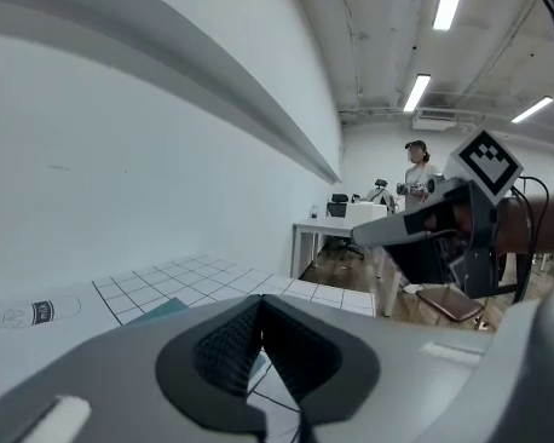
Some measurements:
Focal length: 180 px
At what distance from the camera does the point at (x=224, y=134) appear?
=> About 71.6 centimetres.
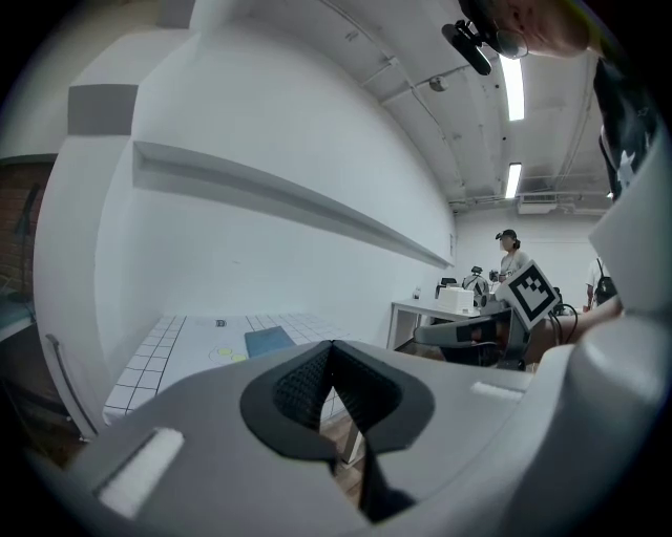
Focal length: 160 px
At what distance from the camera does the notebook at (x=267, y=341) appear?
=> About 50.9 centimetres.
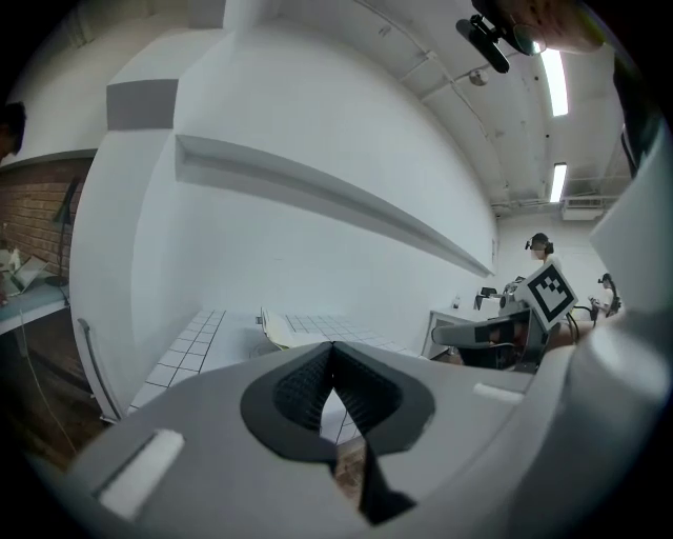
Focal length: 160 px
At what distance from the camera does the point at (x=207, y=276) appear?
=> About 59.2 centimetres.
